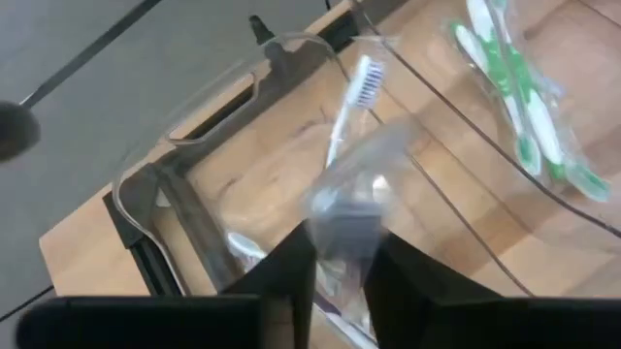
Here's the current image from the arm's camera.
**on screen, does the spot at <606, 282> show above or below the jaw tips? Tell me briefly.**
The spot at <606, 282> appears below the jaw tips in the image.

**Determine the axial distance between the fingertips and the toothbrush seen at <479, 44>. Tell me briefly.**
Around 195 mm to go.

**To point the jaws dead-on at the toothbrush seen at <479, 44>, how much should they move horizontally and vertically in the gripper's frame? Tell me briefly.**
You'd move 133 mm to the right and 72 mm up.

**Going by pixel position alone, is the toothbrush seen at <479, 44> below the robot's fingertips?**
No.

